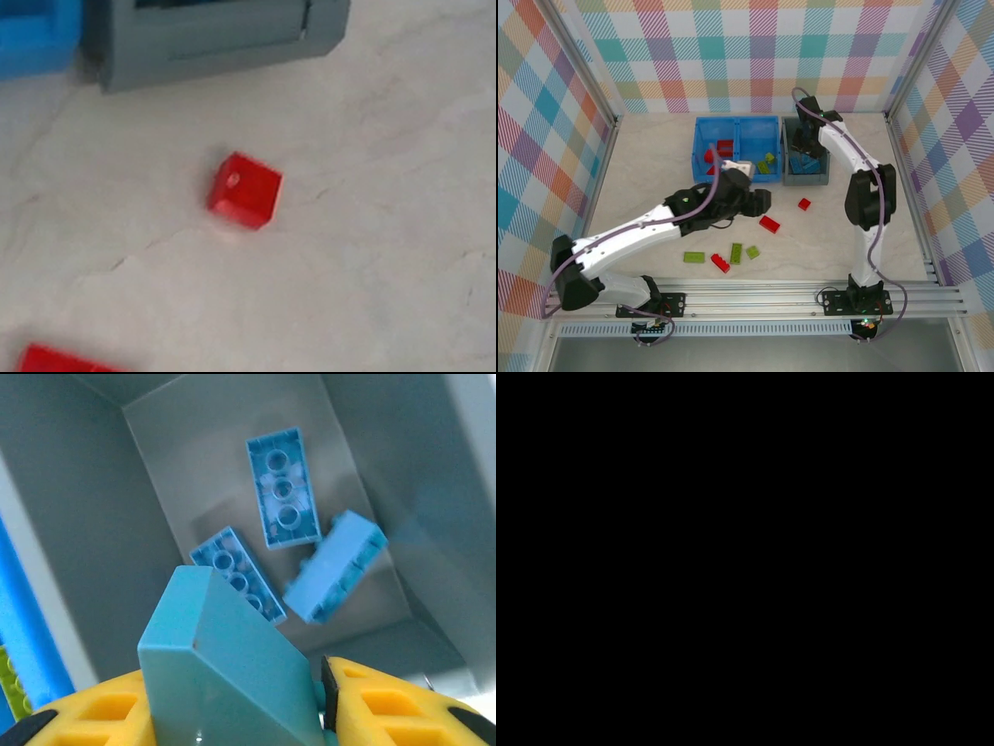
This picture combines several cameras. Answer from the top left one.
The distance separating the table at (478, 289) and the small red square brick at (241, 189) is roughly 189 millimeters.
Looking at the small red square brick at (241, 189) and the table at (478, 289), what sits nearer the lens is the small red square brick.
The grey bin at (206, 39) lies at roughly 352 millimeters from the camera.
